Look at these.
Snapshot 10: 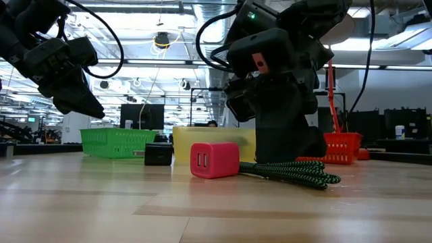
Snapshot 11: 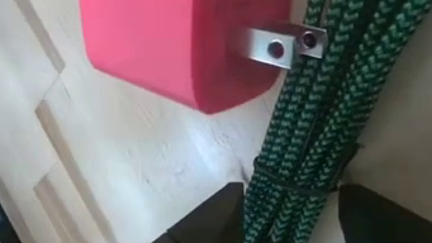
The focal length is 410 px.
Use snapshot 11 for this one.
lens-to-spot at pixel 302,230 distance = 104 mm
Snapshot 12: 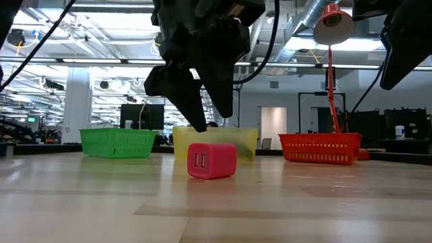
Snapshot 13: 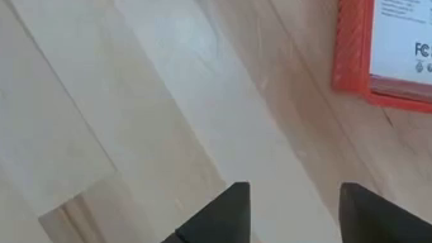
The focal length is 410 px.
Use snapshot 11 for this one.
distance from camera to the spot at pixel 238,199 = 94 mm
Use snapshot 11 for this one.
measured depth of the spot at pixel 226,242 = 76 mm
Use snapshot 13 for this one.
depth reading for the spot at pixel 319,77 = 240 mm
